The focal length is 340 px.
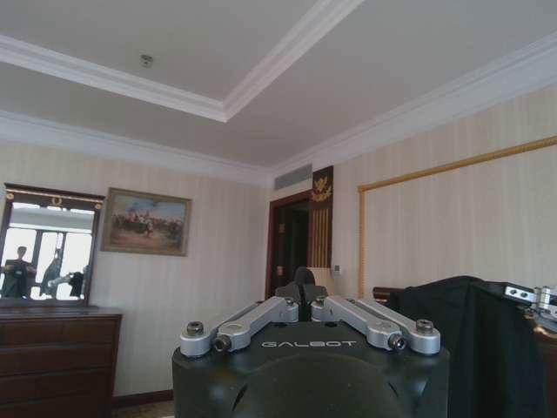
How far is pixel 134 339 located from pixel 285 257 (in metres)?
1.693

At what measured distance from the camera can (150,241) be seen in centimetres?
325.8

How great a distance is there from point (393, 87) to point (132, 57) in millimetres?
1683

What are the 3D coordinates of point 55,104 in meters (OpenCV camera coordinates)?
(-1.702, -0.830, 2.578)

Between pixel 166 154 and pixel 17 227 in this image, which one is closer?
pixel 17 227

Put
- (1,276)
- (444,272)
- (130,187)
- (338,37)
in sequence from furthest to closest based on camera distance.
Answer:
1. (130,187)
2. (1,276)
3. (444,272)
4. (338,37)

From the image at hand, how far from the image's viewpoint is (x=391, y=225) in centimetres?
241.9

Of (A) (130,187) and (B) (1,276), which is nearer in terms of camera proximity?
(B) (1,276)

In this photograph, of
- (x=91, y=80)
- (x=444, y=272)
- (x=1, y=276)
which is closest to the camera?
(x=444, y=272)

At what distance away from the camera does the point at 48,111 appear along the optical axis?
271.6cm

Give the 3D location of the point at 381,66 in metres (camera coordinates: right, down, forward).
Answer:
(0.592, -0.854, 1.984)

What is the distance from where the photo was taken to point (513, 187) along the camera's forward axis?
176.0 cm

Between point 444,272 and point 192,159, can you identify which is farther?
point 192,159

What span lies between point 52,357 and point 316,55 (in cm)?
265.8

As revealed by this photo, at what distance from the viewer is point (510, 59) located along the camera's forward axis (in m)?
1.834

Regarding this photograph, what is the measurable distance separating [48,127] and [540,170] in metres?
3.526

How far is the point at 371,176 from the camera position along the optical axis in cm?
266.3

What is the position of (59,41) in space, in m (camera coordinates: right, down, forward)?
(-1.318, -1.030, 2.035)

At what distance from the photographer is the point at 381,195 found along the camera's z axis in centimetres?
254.2

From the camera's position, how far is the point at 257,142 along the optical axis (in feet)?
10.574

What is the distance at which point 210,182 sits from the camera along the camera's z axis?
365.6 cm

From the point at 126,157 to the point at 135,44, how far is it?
55.55 inches

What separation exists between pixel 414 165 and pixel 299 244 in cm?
166.8
